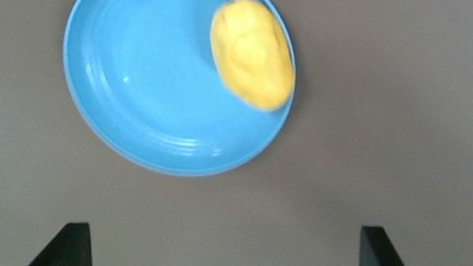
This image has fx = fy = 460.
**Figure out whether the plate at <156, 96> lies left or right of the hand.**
Left!

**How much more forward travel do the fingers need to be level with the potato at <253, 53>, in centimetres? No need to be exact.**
Close to 17 cm.

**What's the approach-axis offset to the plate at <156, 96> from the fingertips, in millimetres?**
I'd say 243 mm.

